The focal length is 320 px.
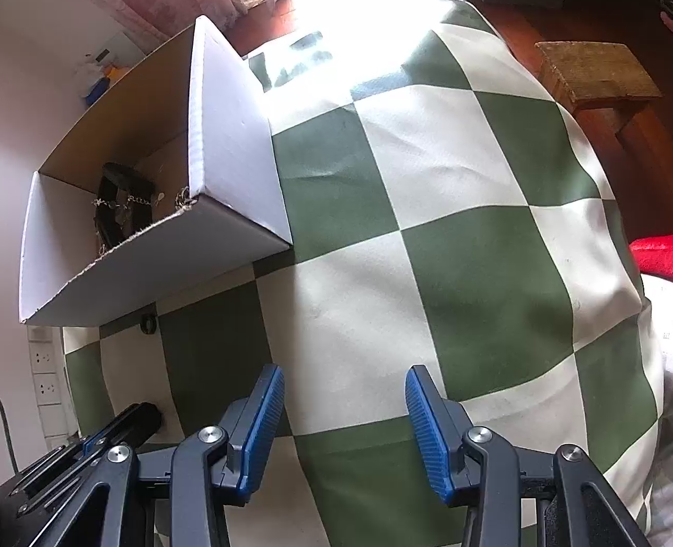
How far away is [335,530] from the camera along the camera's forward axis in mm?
127

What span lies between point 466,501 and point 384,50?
24.2cm

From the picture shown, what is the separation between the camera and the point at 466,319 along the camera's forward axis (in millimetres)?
128

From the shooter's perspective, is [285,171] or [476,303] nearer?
[476,303]

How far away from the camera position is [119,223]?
0.649 feet

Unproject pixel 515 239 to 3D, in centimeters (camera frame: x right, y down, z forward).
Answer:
(8.3, -1.7, 13.2)

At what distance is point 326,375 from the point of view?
0.463 ft

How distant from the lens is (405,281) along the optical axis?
0.138 m

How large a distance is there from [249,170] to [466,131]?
111mm

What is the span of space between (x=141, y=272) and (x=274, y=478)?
0.121m

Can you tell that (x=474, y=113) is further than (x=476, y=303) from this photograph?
Yes

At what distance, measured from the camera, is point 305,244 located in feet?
0.506

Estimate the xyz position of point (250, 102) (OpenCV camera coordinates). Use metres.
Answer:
(-0.046, -0.093, 0.152)

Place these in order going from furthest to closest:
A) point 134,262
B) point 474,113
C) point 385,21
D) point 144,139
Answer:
point 385,21 > point 144,139 > point 474,113 > point 134,262

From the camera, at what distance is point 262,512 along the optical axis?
13.9 centimetres

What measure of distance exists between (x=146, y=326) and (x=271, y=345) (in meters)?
0.093

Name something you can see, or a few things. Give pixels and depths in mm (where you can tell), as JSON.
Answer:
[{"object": "box", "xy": [237, 144], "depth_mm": 122}, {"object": "ring", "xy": [149, 325]}]

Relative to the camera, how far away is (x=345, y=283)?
145mm
